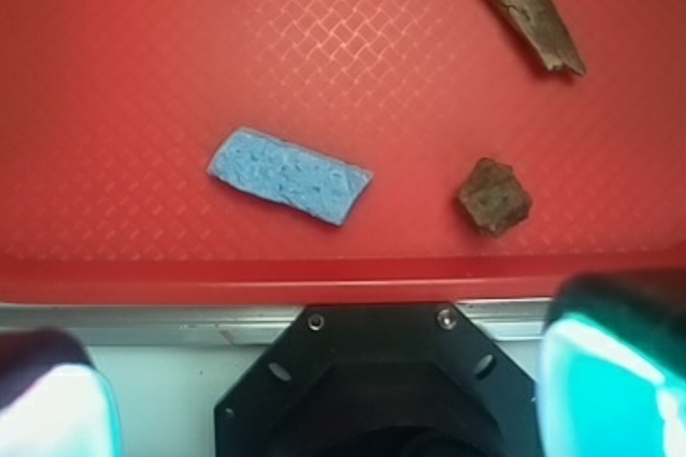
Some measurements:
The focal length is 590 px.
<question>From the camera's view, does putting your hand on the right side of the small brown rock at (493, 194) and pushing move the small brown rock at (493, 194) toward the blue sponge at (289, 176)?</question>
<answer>yes</answer>
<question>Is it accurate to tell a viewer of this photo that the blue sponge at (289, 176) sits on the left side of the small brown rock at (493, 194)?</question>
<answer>yes</answer>
